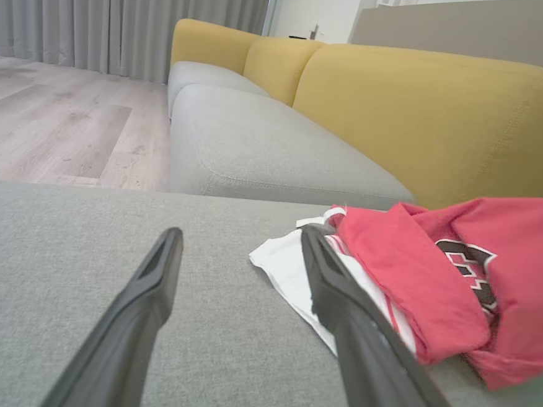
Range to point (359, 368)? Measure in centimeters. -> Depth: 6.6cm.
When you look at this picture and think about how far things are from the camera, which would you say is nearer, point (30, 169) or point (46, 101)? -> Point (30, 169), I think.
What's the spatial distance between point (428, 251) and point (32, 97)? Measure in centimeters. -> Around 229.2cm, point to point.
